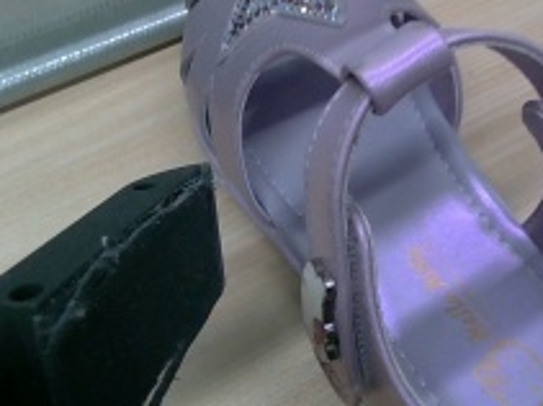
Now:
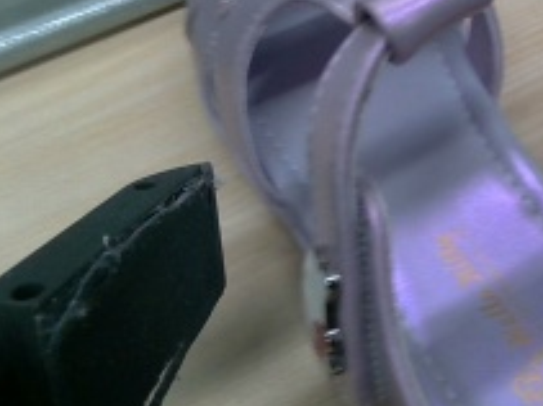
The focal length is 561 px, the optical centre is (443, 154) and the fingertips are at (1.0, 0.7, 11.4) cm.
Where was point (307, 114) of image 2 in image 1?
[303, 152]
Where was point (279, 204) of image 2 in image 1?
[269, 225]
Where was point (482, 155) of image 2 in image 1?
[446, 179]
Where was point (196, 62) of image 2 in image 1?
[193, 100]
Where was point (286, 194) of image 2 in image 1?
[276, 215]
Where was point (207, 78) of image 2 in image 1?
[203, 115]
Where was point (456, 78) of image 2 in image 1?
[422, 111]
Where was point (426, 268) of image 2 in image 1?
[399, 277]
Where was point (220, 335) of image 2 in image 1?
[216, 340]
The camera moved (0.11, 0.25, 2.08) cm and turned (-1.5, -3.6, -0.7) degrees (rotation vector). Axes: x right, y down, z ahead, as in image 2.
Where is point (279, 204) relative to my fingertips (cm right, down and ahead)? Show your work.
Match in image 1: (269, 225)
Lens distortion: small
Without the rotation = (269, 225) rotated by (1.5, 3.6, 0.7) degrees = (307, 207)
Shift in x = 307 - 279 = 28 px
Pixels from centre = 307 - 443 = -136 px
Depth = (focal length * move right - pixels from centre * move ahead) / shift = (561 * 0.11 - (-136) * 2.08) / 28 = (61.71 - (-282.88)) / 28 = 344.59 / 28 = 12.3 cm
Right of the camera = (x - centre x) * depth / focal length = (279 - 443) * 12.3 / 561 = -3.6 cm
Down from the camera = (y - centre y) * depth / focal length = (204 - 154) * 12.3 / 561 = 1.1 cm
Offset = (right, down, depth) - fingertips = (-3.6, 1.1, 12.3) - (1.0, 0.7, 11.4) = (-4.6, 0.4, 0.9) cm
Would closing now pinch that exact spot? maybe
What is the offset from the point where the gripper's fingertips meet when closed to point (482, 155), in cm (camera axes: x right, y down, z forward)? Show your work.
Match in image 1: (446, 179)
Lens distortion: small, but the parallax is too slight for a reliable depth
Depth: about 12.7 cm
Right of the camera = (x - centre x) * depth / focal length = (482 - 443) * 12.7 / 561 = 0.9 cm
Down from the camera = (y - centre y) * depth / focal length = (155 - 154) * 12.7 / 561 = 0.0 cm
Offset = (right, down, depth) - fingertips = (0.9, 0.0, 12.7) - (1.0, 0.7, 11.4) = (-0.1, -0.7, 1.3) cm
Would closing now pinch that exact spot? no
